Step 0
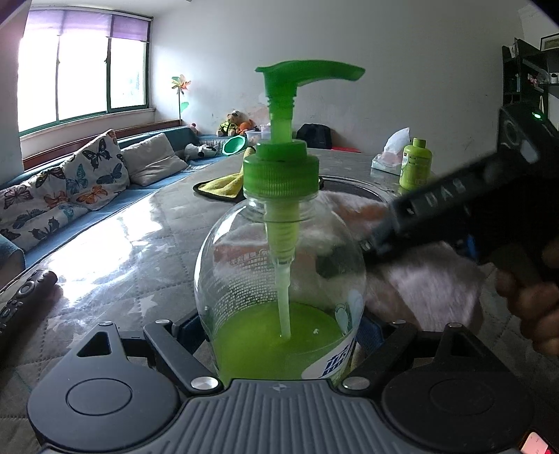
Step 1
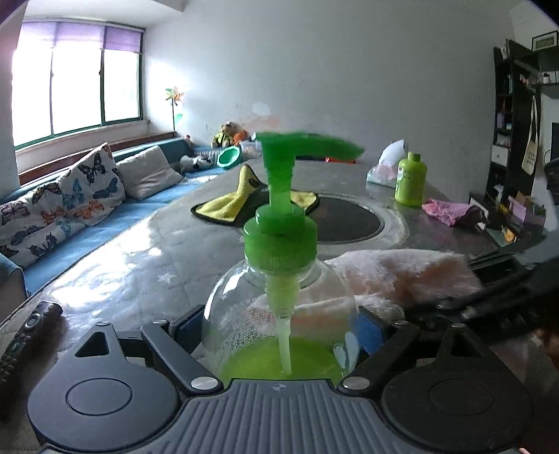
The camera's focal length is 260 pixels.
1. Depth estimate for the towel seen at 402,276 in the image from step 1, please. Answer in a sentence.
The camera is 14.4 centimeters from the towel seen at 402,276 in the image from step 1.
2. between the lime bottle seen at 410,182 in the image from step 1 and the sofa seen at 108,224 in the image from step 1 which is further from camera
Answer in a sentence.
The sofa, it's more distant.
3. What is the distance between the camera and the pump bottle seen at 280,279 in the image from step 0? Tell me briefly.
Roughly 9.0 centimeters from the viewpoint.
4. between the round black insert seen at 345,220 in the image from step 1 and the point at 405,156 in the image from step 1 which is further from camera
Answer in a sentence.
The point at 405,156 in the image from step 1 is further away.
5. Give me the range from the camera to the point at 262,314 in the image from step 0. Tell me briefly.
Estimated at 9.1 centimeters.
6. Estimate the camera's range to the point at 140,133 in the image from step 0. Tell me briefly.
Estimated at 218.9 centimeters.
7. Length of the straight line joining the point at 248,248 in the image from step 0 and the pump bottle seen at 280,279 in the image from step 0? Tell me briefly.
About 1.6 centimeters.
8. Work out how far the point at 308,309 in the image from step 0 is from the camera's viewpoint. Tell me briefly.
9.2 centimeters from the camera.
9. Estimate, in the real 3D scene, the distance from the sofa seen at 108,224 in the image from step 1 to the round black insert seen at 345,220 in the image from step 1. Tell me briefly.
Somewhere around 131.3 centimeters.
